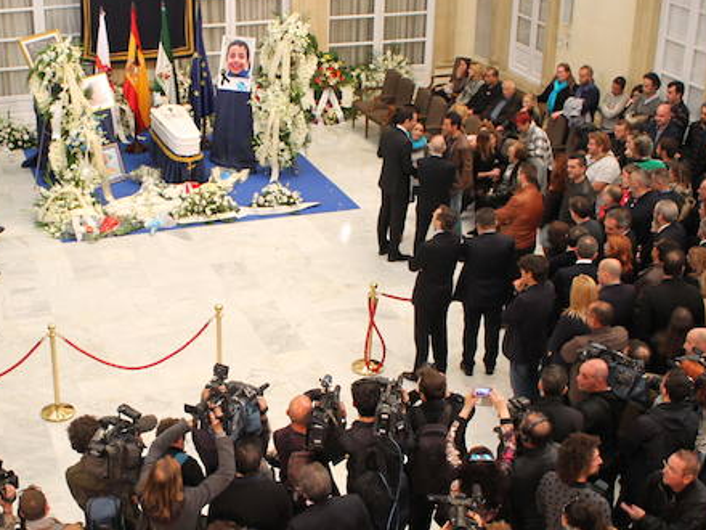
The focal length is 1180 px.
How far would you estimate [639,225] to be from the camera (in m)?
10.7

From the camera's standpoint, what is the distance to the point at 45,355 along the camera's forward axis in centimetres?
1061

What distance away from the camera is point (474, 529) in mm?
5682

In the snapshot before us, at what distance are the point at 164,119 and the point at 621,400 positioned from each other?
28.9 feet

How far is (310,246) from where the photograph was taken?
1318 cm

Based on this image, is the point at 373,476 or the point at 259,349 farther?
the point at 259,349

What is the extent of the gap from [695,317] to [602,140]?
11.9ft

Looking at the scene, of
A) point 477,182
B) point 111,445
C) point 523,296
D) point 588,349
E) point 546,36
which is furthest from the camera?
point 546,36

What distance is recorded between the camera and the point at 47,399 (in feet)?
32.3

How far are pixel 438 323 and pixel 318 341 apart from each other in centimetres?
138

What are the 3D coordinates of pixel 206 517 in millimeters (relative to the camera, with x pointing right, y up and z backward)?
(-780, -1346, -6247)

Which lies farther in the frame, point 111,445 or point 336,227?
point 336,227

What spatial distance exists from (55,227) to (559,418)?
7.91 meters

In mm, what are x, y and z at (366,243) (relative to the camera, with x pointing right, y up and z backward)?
(145, 241, -13308)

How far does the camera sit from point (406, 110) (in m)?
13.7

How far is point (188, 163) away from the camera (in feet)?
47.6

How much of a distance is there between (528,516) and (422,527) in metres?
0.83

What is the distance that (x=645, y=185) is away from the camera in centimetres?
1080

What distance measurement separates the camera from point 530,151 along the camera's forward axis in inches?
499

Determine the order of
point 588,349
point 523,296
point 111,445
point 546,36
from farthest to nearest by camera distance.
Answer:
point 546,36
point 523,296
point 588,349
point 111,445

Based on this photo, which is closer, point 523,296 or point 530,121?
point 523,296

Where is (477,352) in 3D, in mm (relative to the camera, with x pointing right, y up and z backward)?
(1138, -808, -11085)

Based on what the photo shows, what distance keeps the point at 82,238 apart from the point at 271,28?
3.80 m
